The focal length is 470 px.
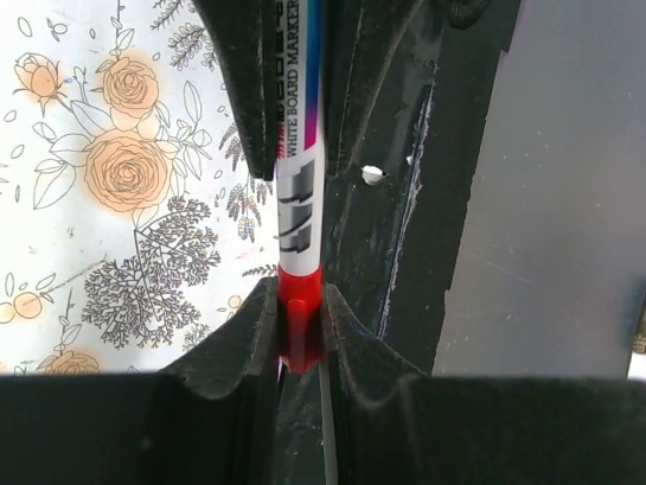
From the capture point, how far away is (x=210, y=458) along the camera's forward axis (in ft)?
0.176

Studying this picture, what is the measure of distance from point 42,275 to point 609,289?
47.0 cm

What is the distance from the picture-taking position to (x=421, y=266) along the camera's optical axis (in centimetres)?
32.8

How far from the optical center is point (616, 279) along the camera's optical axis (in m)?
0.452

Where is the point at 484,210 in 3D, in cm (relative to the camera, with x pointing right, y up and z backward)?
(12.1, 2.4, -35.2)

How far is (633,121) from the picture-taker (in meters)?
0.433

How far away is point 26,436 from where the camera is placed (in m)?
0.031

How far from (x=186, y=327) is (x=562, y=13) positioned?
0.366 meters

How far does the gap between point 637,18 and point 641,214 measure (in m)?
0.179

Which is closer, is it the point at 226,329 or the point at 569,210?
the point at 226,329

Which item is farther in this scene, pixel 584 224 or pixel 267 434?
pixel 584 224

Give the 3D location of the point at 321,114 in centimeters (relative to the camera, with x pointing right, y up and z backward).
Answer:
(0.0, 2.4, -8.8)

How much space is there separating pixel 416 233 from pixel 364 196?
0.164 ft

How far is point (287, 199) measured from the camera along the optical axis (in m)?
0.099

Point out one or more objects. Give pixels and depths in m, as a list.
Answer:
- white whiteboard marker (296, 200): 0.099 m

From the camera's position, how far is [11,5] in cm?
19.3

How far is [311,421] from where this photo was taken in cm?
30.1

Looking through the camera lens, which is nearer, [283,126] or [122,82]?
[283,126]
